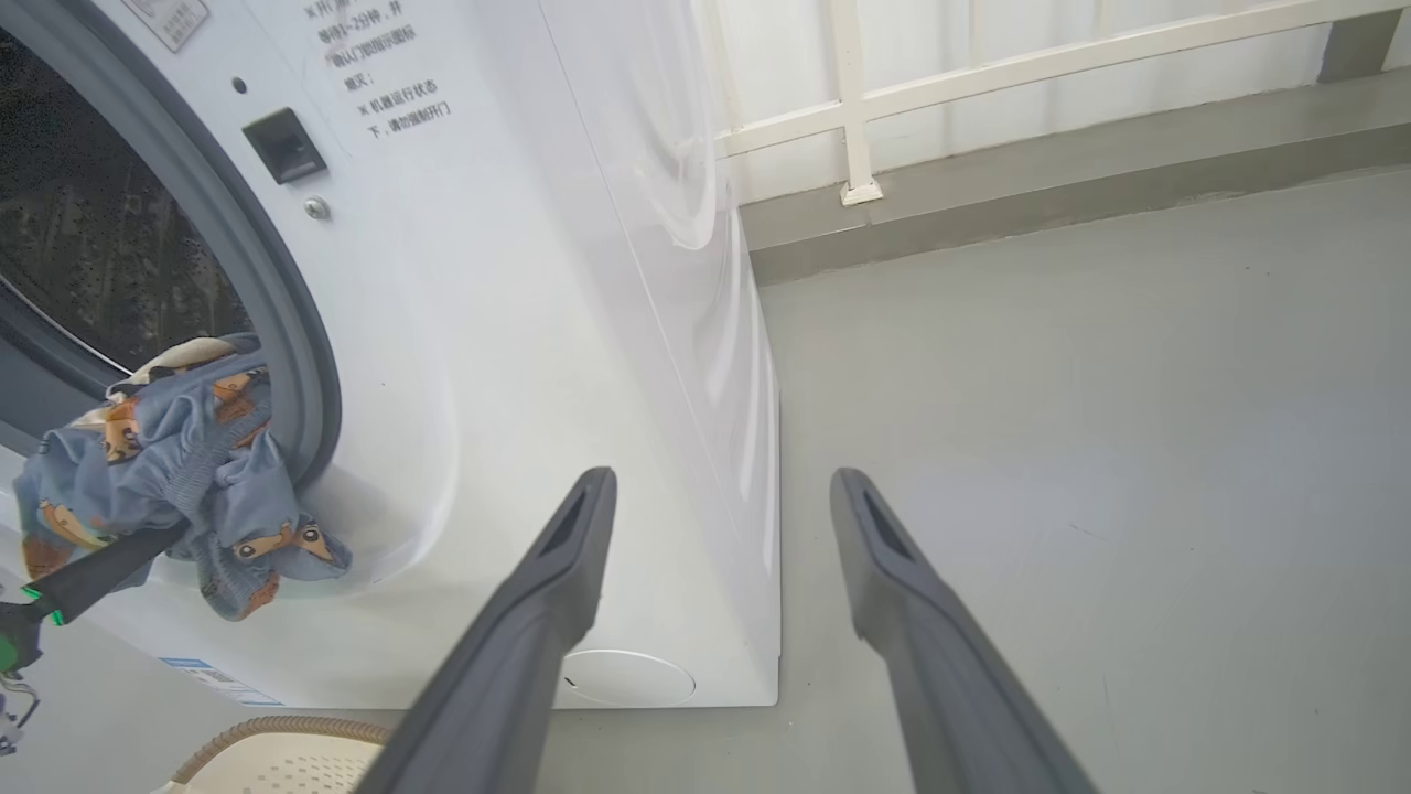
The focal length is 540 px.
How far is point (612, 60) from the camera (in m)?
0.237
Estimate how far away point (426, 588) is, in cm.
32.9
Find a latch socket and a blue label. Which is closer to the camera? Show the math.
Latch socket: pixel (286, 145), depth ~ 18.2 cm
Blue label: pixel (209, 675), depth ~ 48.4 cm
Depths: 18.2 < 48.4
Closer: latch socket
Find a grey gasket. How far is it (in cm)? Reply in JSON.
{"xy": [288, 332], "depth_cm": 23.4}
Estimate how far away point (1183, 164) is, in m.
0.788
